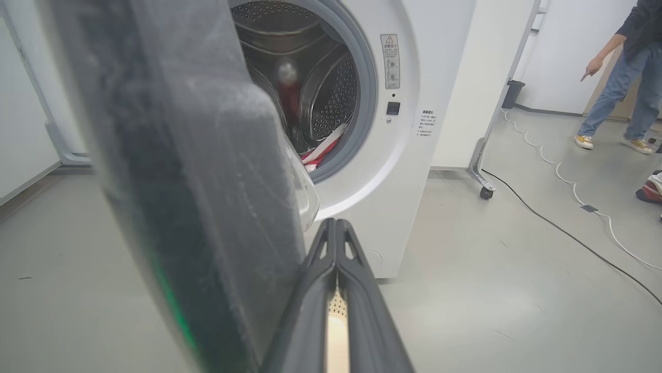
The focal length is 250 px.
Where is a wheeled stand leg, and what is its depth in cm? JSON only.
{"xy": [488, 189], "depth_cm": 101.9}
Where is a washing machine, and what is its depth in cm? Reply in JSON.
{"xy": [375, 58], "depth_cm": 36.6}
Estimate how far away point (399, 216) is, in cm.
50.8
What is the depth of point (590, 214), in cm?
100.9
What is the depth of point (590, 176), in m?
1.34
